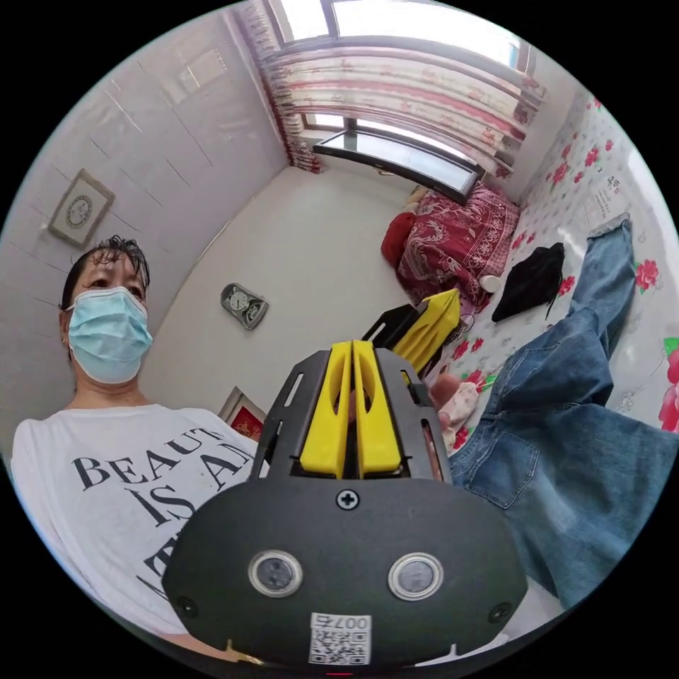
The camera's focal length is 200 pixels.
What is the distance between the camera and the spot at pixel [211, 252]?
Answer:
That's 2.00 m.
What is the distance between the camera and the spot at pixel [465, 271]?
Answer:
That's 1.01 m.
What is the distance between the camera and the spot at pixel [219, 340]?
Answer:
That's 1.81 m.
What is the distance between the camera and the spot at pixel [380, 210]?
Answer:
That's 1.76 m.
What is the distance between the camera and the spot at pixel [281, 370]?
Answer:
That's 1.67 m.
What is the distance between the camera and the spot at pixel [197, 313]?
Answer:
That's 1.89 m.
